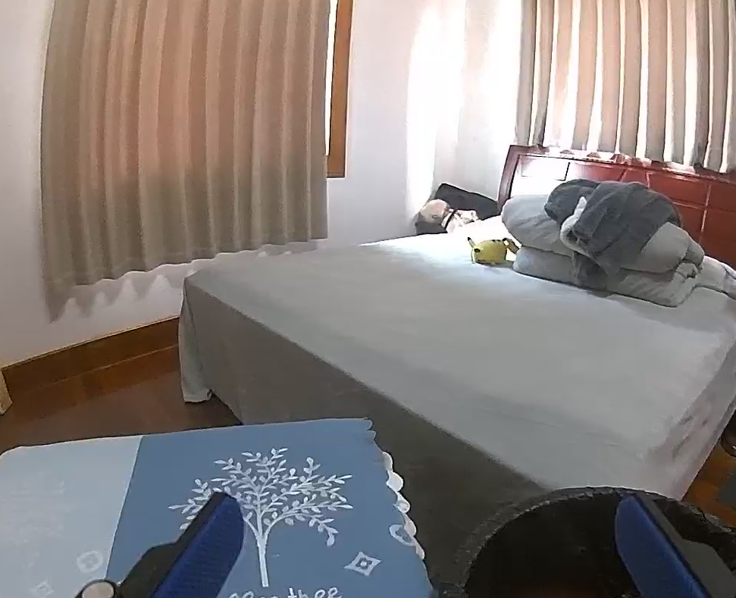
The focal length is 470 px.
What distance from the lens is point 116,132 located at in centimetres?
182.2

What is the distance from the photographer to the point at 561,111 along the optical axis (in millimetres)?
2525

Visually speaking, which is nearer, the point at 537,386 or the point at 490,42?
the point at 537,386

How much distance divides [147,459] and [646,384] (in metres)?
0.894

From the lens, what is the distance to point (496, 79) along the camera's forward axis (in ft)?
9.573

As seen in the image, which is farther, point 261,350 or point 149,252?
point 149,252

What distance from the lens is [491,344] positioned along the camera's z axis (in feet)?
3.361

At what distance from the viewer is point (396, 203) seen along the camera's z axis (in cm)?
309.2

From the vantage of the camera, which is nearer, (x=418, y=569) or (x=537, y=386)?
(x=418, y=569)

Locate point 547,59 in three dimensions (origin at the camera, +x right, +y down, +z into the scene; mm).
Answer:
(1051, -1557, 2511)

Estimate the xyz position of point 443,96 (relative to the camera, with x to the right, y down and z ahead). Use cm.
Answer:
(49.4, -148.7, 314.3)

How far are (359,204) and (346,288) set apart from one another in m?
1.515

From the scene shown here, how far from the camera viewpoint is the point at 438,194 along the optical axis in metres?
3.220

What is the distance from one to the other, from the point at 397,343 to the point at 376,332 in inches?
3.49

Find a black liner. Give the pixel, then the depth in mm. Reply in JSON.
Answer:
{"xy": [495, 557], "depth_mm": 378}

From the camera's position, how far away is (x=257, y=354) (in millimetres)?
1325

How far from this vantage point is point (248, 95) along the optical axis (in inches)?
85.60

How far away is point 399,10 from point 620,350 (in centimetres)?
275.3
